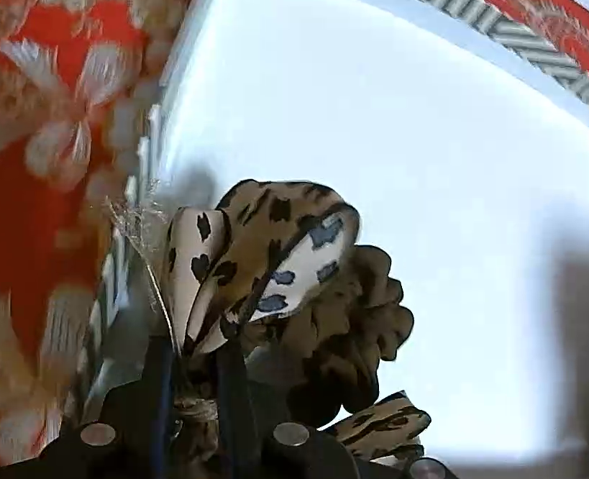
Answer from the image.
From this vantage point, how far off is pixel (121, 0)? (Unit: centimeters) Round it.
17 centimeters
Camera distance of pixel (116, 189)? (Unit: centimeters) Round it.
15 centimeters
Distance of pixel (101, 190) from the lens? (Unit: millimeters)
144 millimeters
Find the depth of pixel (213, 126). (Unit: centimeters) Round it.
16 centimeters
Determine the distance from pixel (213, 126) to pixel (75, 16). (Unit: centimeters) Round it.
9 centimeters
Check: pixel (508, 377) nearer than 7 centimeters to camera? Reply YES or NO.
NO
